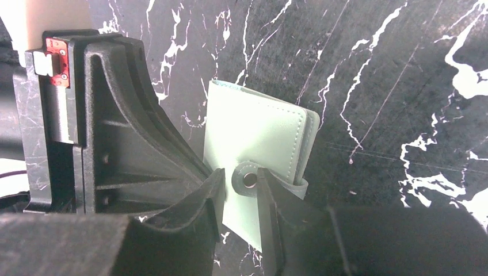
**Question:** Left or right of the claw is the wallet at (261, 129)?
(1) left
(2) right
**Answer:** (2) right

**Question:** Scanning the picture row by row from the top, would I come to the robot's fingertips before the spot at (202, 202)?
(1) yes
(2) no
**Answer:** (1) yes

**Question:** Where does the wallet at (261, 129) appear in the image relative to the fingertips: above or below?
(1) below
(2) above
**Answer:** (2) above

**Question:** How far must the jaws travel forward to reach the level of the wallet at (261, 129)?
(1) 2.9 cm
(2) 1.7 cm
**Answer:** (2) 1.7 cm

